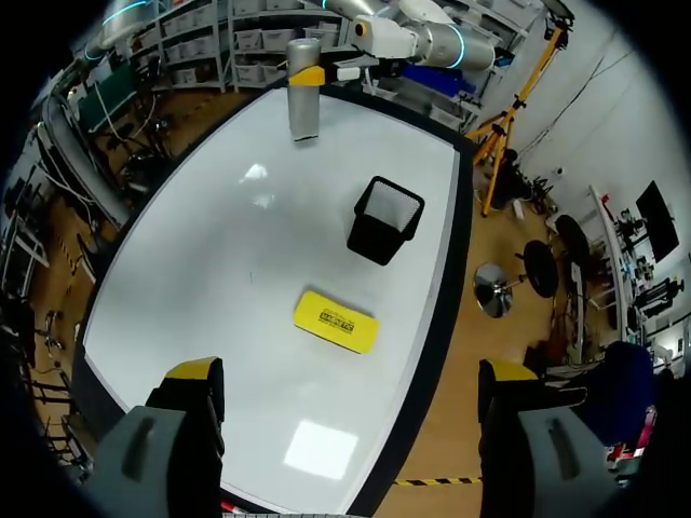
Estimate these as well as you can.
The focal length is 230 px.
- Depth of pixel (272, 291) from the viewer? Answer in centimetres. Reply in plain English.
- The depth of pixel (272, 291) is 31.2 cm.
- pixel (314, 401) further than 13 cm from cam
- Yes.
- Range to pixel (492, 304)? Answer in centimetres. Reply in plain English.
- The depth of pixel (492, 304) is 124.0 cm.
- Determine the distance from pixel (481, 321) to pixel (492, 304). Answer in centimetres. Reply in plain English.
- The 3D distance between pixel (481, 321) and pixel (492, 304) comes to 14.1 cm.
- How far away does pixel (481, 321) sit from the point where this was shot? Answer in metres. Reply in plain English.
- Along the camera's viewing axis, pixel (481, 321) is 1.214 m out.
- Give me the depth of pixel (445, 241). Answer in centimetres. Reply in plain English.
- From where the picture was taken, pixel (445, 241) is about 39.5 cm away.
